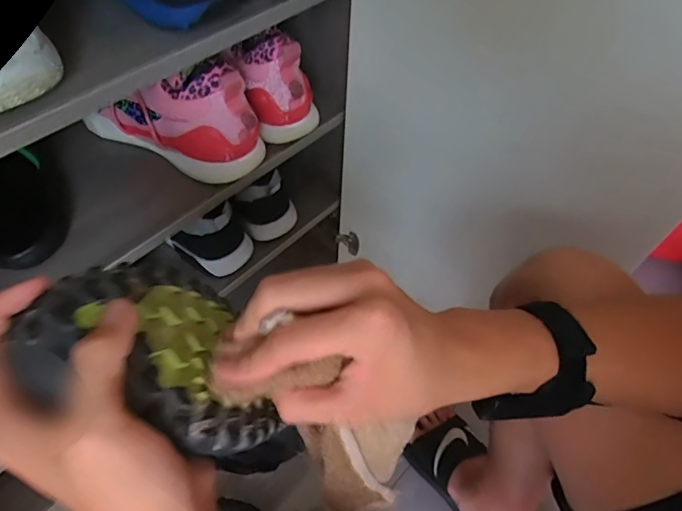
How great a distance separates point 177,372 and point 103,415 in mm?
51

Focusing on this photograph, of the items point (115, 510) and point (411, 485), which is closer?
point (115, 510)

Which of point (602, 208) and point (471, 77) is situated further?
point (602, 208)

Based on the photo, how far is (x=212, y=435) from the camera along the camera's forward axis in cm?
24.2

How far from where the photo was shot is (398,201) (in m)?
0.71

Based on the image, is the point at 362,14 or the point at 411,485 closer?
the point at 362,14

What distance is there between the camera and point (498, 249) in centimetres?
67.0

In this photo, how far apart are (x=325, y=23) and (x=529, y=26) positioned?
0.27 meters

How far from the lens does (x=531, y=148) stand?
0.54m

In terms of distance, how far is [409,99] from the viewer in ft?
1.91

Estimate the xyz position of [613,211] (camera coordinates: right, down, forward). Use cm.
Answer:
(33.0, -5.3, 56.1)

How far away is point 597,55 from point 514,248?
0.30m

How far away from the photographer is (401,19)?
505 mm

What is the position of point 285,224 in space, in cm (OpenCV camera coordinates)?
(-8.7, -4.9, 73.3)

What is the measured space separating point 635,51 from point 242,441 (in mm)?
426

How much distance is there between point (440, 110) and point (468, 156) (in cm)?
7.1

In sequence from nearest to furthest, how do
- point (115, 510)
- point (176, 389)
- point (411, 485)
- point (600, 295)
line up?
1. point (115, 510)
2. point (176, 389)
3. point (600, 295)
4. point (411, 485)

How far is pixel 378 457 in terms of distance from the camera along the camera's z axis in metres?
0.30

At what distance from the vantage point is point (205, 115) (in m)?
0.50

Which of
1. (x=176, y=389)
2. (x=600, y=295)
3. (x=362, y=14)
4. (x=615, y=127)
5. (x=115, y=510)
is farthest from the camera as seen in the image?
(x=362, y=14)

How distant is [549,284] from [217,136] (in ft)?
1.22

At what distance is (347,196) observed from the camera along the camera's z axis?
0.78 m

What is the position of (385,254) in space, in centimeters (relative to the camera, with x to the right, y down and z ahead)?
(8.0, -0.2, 83.8)
